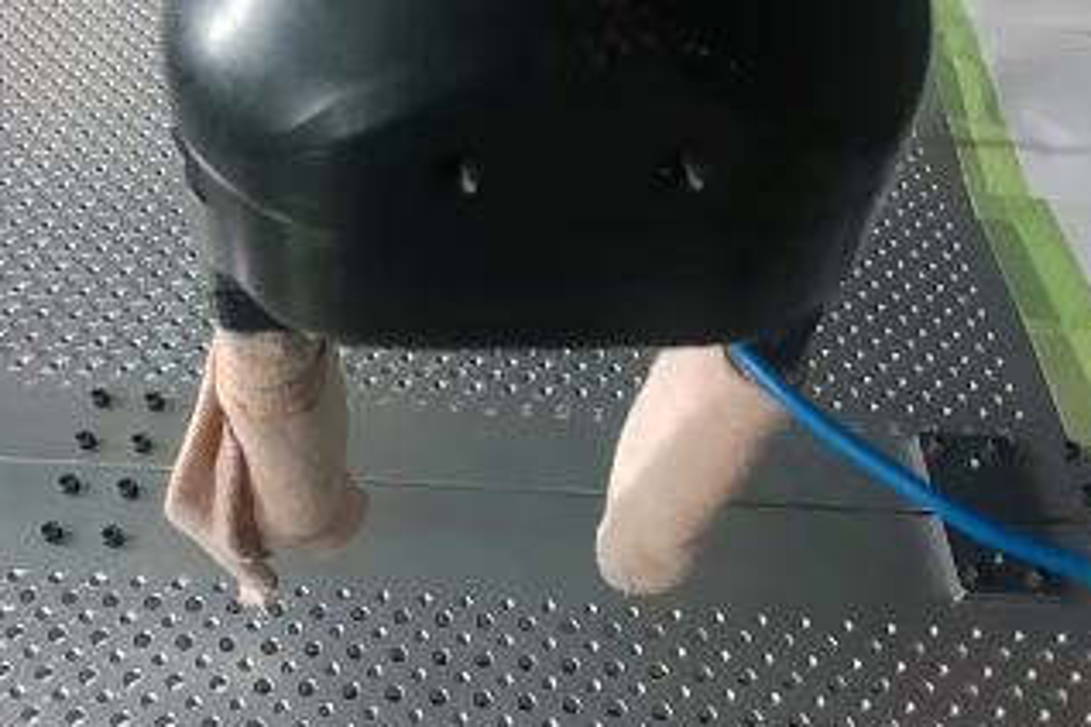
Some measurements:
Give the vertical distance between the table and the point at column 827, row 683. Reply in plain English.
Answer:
Measured up from the table, the point at column 827, row 683 is at 0.0 inches.
